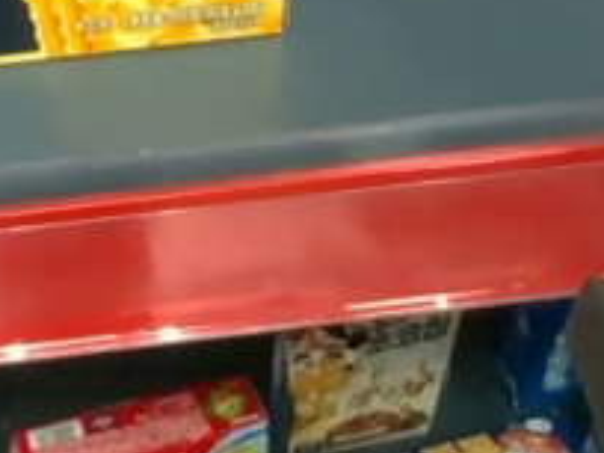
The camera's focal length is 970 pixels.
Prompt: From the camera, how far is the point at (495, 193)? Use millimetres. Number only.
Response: 247

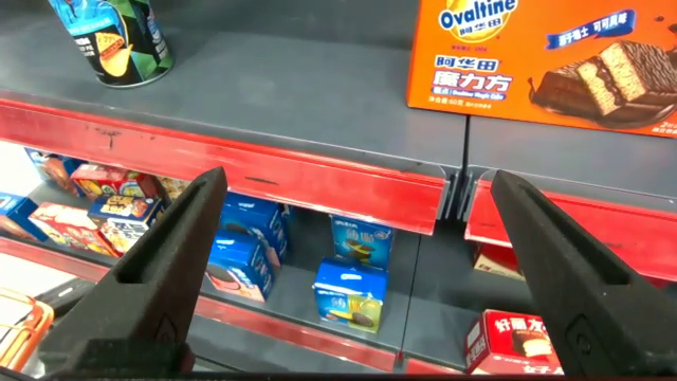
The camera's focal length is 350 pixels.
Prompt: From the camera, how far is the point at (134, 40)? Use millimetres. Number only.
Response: 276

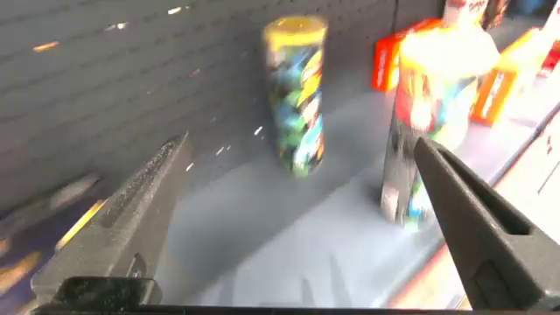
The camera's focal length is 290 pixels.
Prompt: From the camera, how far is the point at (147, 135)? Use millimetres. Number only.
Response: 343

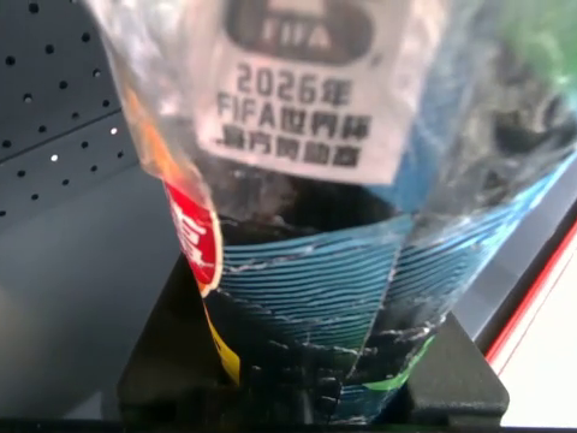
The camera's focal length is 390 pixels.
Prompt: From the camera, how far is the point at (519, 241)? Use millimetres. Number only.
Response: 339

